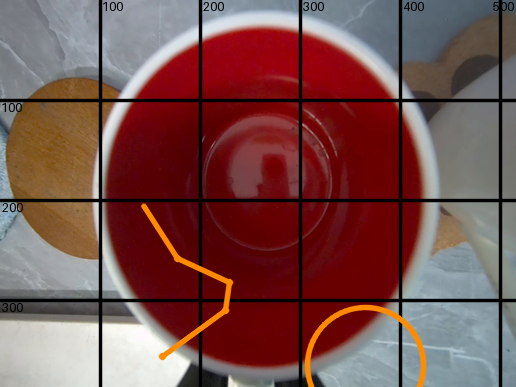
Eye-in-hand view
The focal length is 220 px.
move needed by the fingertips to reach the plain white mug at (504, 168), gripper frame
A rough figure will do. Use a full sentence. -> The plain white mug at (504, 168) is 76 mm to the right, 63 mm up and 2 mm back.
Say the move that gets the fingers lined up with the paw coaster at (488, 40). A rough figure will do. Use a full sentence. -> The offset is 126 mm to the right and 101 mm up.
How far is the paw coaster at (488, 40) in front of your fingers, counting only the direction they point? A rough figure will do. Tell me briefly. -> Estimated 73 mm.
